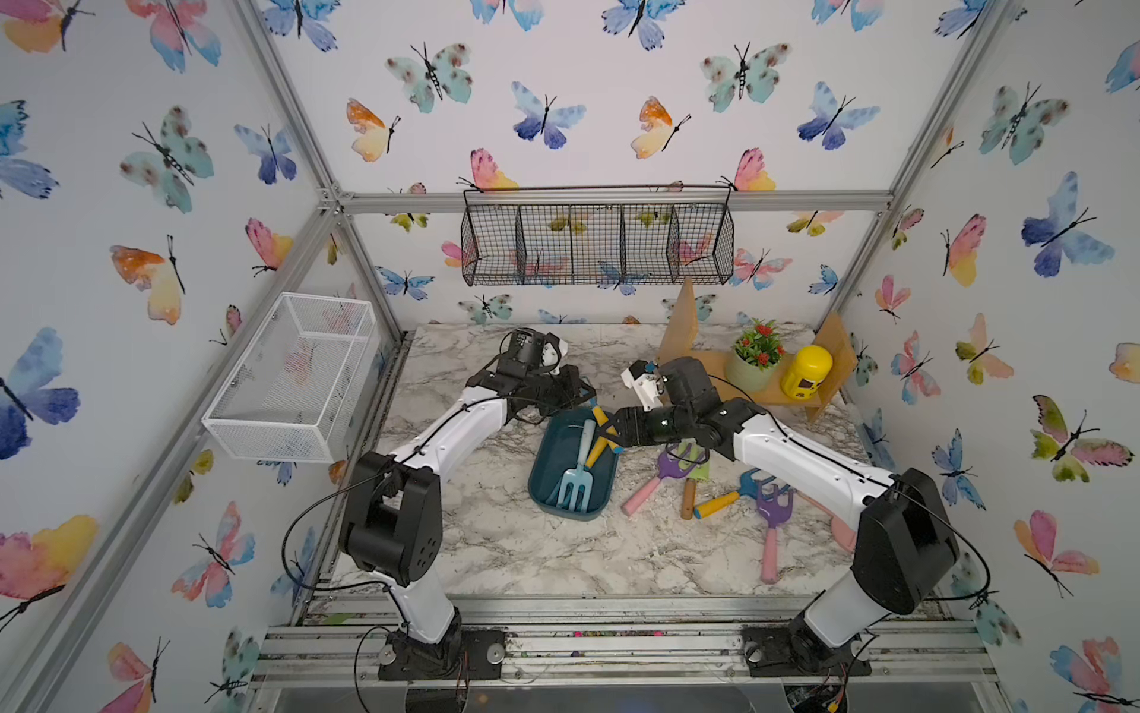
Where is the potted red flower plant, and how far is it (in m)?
(761, 336), 0.901 m
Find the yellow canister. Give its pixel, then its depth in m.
(811, 365), 0.921 m
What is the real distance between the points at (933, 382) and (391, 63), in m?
1.16
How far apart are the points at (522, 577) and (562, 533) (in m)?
0.11
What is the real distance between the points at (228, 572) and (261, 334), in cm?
37.8
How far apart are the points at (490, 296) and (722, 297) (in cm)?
62.4
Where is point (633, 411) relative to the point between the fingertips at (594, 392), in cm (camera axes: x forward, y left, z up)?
-14.3, -6.3, -2.6
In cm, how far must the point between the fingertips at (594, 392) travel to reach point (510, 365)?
21.9
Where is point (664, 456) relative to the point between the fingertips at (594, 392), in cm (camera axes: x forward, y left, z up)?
10.3, -15.5, -14.4
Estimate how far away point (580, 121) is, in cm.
86.2
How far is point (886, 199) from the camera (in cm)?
95.1
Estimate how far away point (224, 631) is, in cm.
69.7
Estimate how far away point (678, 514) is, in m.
0.91
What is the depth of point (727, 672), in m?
0.74
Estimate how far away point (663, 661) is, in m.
0.75
